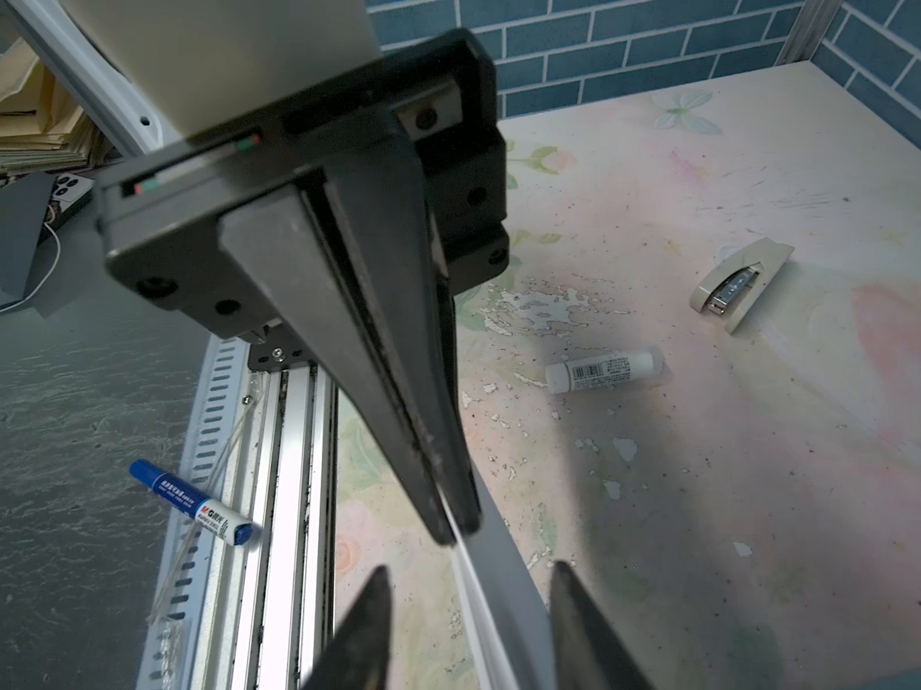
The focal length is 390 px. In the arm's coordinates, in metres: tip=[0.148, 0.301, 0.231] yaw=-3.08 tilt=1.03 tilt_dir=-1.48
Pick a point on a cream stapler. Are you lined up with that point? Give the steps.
Cream stapler: at (741, 283)
Spot straight below the gripper: (460, 584)
Offset right in the picture: about 0.256 m
Offset up in the picture: about 0.246 m
Picture right, in the arm's axes = (cos(yaw), sin(yaw)) = (cos(-3.08), sin(-3.08)) = (-0.998, -0.062)
Picture up, in the arm's axes = (-sin(yaw), cos(yaw)) = (0.062, -0.998)
Move = offset right * picture right + offset up * picture up = 0.256 * (-0.998, -0.062) + 0.246 * (0.062, -0.998) = (-0.240, -0.261) m
Goal = tip + move = (0.148, 0.301) + (-0.240, -0.261) = (-0.092, 0.040) m
Length of the move = sqrt((-0.240)^2 + (-0.261)^2) = 0.355 m
Lined up (within 0.02 m)? 0.355 >= 0.02, so no
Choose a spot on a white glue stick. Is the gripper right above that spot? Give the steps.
White glue stick: at (603, 369)
Spot straight below the gripper: (460, 584)
Offset right in the picture: about 0.114 m
Offset up in the picture: about 0.167 m
Picture right, in the arm's axes = (cos(yaw), sin(yaw)) = (cos(-3.08), sin(-3.08)) = (-0.998, -0.062)
Picture up, in the arm's axes = (-sin(yaw), cos(yaw)) = (0.062, -0.998)
Move = offset right * picture right + offset up * picture up = 0.114 * (-0.998, -0.062) + 0.167 * (0.062, -0.998) = (-0.103, -0.174) m
Goal = tip + move = (0.148, 0.301) + (-0.103, -0.174) = (0.045, 0.127) m
Length of the move = sqrt((-0.103)^2 + (-0.174)^2) = 0.202 m
Lined up (within 0.02 m)? 0.202 >= 0.02, so no
